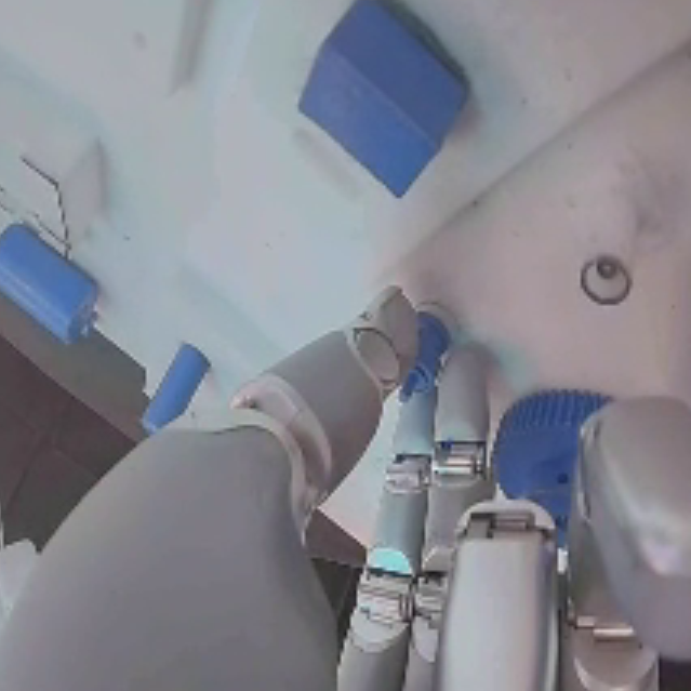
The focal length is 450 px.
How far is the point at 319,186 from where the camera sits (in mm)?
108

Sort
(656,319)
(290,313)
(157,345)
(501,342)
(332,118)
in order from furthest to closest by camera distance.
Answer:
(157,345)
(290,313)
(501,342)
(656,319)
(332,118)

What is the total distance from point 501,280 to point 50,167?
142 millimetres

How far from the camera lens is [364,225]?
110 mm

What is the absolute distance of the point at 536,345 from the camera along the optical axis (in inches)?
4.56

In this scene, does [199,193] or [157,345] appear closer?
[199,193]

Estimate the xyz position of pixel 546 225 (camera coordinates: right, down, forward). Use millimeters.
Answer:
(42, -22, 91)

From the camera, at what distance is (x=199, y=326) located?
0.585 ft

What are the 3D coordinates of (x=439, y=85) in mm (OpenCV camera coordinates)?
(15, -34, 69)

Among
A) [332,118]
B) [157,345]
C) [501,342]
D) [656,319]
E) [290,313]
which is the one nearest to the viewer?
[332,118]

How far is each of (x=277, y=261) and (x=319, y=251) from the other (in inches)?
0.81

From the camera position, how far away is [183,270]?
0.172 meters

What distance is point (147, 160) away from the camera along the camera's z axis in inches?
5.32

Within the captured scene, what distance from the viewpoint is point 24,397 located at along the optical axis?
95.7 cm

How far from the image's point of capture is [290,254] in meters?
0.137

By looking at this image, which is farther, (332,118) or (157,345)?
(157,345)

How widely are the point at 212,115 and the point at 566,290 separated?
3.64 inches

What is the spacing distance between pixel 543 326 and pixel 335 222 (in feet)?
0.185

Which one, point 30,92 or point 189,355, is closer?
point 30,92

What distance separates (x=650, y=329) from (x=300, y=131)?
86 millimetres

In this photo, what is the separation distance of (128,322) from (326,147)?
0.641 feet

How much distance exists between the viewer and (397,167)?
2.73 inches

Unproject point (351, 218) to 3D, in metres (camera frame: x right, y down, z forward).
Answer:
(0.002, -0.025, 0.111)
